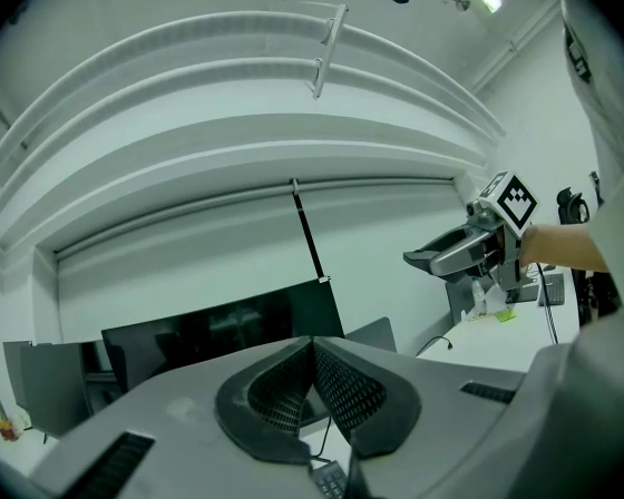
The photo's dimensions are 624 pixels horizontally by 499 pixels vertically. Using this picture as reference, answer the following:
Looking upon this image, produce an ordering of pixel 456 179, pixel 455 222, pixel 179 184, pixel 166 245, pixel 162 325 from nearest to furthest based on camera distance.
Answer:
pixel 162 325 → pixel 179 184 → pixel 166 245 → pixel 455 222 → pixel 456 179

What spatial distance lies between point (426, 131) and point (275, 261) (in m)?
1.470

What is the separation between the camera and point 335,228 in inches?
36.77

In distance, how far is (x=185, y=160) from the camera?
24.14 inches

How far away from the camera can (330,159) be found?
83.6cm

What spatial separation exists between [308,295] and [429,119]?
6.039 ft

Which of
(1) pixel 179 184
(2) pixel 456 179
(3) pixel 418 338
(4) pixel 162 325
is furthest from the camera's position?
(2) pixel 456 179

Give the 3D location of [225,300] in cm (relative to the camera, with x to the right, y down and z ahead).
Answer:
(-39.6, 23.2, 70.0)

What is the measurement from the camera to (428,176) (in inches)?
51.07

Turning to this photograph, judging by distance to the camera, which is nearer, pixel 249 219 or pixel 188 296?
pixel 188 296

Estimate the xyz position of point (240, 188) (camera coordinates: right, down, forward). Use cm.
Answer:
(-38.2, -32.9, 83.4)

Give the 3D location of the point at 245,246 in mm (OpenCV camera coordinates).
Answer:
(-324, -15, 790)

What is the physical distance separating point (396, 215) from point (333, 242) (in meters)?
0.524

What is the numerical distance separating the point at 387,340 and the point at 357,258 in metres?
0.467

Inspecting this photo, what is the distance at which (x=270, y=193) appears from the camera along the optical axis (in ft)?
2.881

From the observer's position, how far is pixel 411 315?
904 millimetres

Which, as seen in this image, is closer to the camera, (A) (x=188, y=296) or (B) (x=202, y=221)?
(A) (x=188, y=296)

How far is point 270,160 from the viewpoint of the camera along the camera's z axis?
2.365 feet

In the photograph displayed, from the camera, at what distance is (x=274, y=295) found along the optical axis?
0.364 meters

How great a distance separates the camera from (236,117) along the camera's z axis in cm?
63.0

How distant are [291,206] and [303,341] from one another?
0.871 metres

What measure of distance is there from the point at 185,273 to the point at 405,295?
1.203 metres
